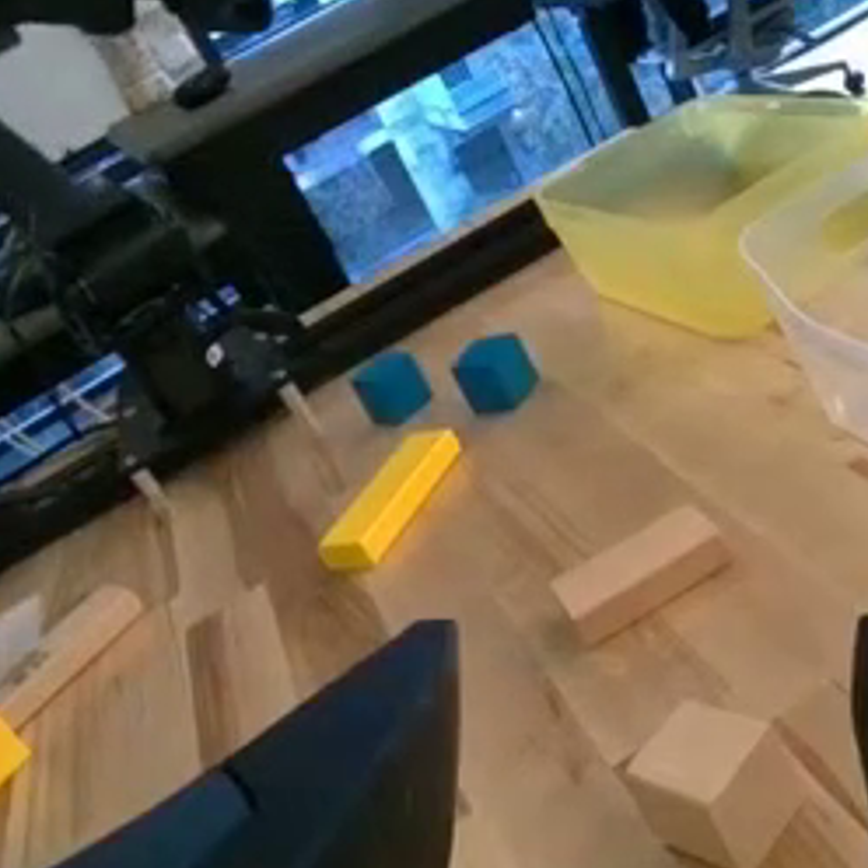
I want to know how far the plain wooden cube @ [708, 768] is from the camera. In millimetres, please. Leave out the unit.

292

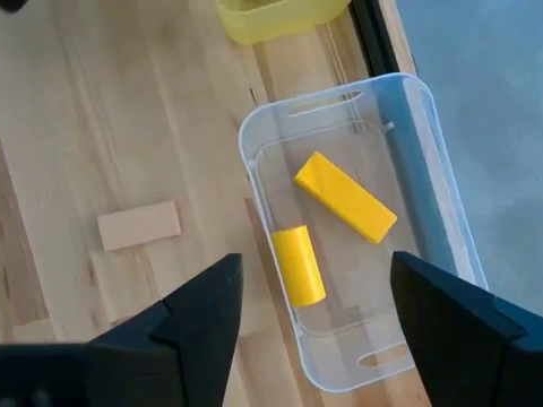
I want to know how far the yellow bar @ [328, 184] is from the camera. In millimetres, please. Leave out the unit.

307

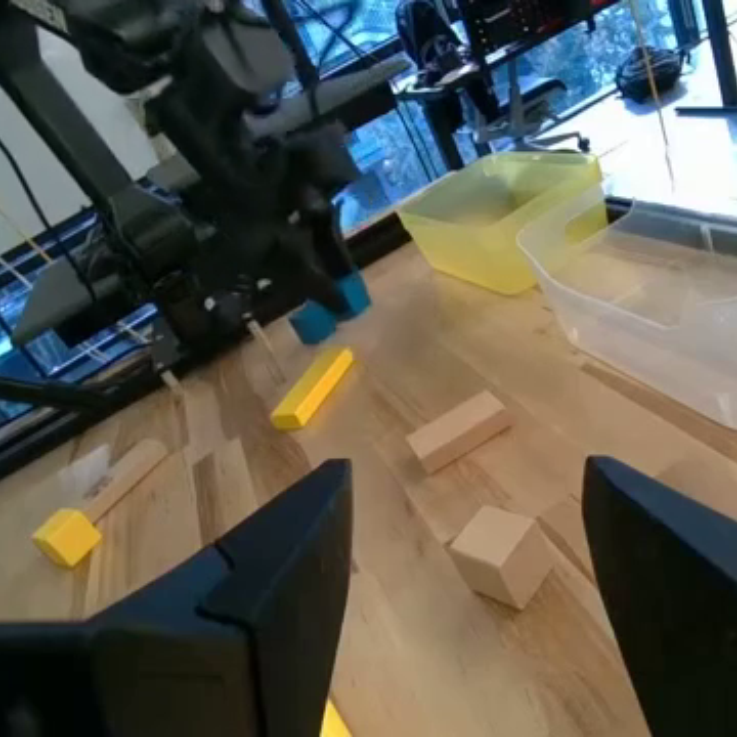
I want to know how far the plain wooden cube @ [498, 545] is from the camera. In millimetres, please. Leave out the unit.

292

